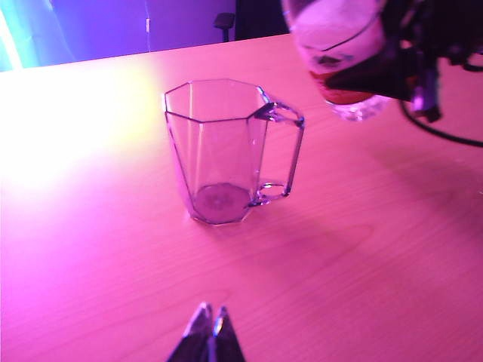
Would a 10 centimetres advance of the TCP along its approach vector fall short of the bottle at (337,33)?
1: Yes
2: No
1
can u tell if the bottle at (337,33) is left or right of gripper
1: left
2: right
2
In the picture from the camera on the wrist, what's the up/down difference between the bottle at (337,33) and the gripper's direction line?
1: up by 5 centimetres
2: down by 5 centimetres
1
